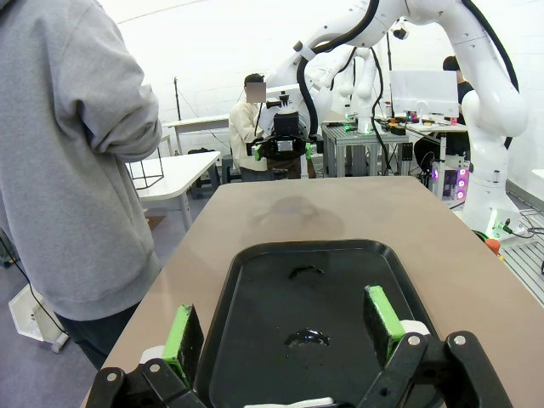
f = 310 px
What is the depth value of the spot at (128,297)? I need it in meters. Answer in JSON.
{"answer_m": 0.491}
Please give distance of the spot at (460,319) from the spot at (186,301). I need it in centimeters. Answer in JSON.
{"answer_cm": 38.0}
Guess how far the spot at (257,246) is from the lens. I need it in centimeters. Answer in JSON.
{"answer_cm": 53.3}
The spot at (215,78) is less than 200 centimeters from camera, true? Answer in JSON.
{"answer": false}
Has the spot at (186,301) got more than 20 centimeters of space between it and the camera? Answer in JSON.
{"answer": true}
